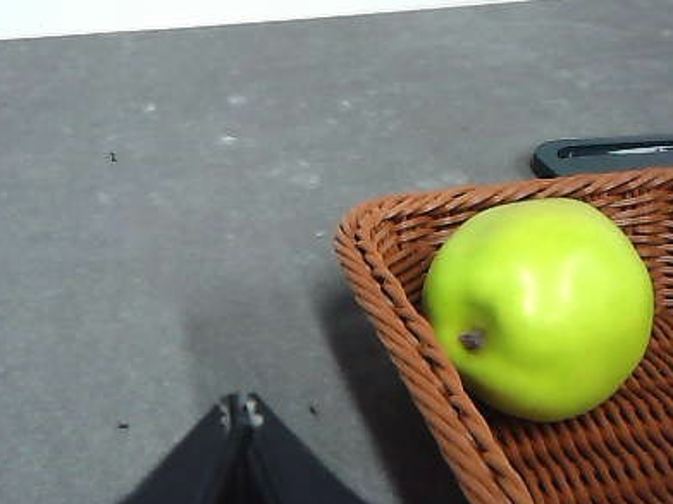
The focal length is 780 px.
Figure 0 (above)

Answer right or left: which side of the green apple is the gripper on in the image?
left

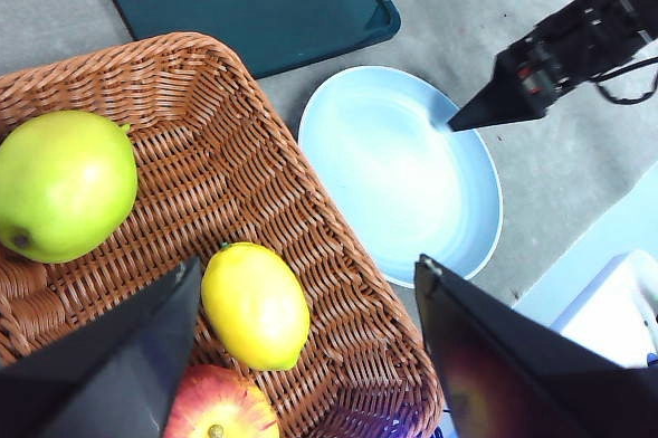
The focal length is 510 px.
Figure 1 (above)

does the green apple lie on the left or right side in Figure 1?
left

